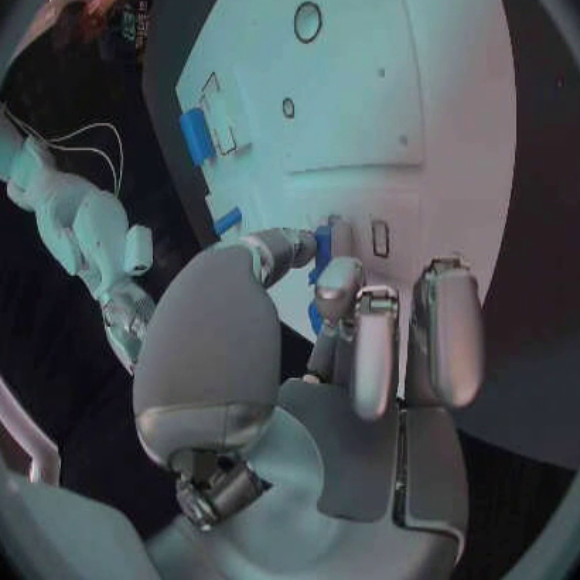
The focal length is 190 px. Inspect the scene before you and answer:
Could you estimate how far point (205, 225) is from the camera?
0.40 meters

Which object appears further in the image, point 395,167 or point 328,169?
point 328,169

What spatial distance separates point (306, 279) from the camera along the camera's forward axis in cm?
22.1

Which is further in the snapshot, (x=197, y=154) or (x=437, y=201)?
(x=197, y=154)

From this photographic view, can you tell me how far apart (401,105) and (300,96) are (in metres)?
0.07

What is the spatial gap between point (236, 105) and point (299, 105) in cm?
7.8

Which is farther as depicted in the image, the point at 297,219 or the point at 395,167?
the point at 297,219

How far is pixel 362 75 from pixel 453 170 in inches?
2.54

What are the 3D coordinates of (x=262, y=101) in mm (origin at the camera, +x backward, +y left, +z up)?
(-128, 24, 126)

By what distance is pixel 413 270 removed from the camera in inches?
4.52

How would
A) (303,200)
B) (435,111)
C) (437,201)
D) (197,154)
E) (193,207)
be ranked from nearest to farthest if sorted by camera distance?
1. (435,111)
2. (437,201)
3. (303,200)
4. (197,154)
5. (193,207)

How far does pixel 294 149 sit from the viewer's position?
5.11 inches

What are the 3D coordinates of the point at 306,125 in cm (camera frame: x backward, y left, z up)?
(-11.3, -1.1, 9.1)

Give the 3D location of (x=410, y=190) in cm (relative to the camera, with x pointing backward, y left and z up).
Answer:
(-9.3, -7.2, 4.6)

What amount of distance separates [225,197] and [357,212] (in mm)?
200

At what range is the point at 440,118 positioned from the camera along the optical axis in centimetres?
6.2

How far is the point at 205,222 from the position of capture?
1.281 feet

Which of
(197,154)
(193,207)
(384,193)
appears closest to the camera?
(384,193)

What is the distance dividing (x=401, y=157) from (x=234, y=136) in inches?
5.81

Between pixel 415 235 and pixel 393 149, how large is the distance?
45 millimetres

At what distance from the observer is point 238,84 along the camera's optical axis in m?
0.14

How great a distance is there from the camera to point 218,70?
0.12 m

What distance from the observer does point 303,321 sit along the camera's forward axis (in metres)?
0.29
